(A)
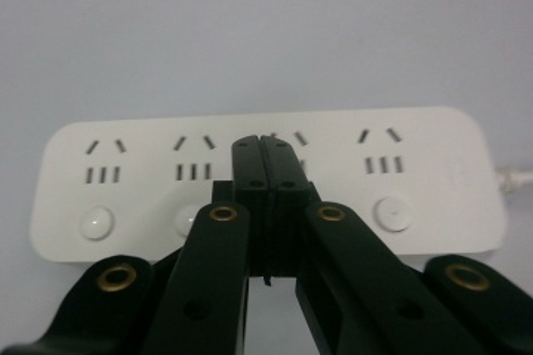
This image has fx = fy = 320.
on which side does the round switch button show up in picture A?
right
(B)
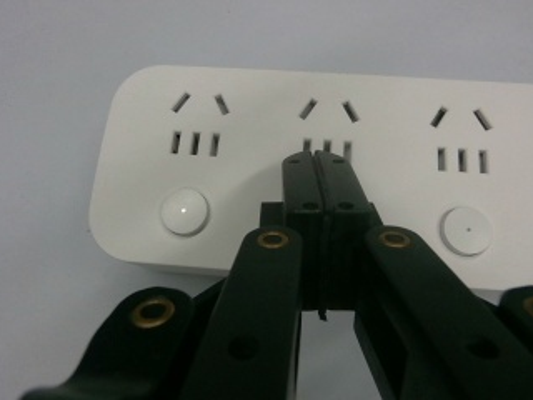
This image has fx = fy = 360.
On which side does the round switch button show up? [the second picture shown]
left
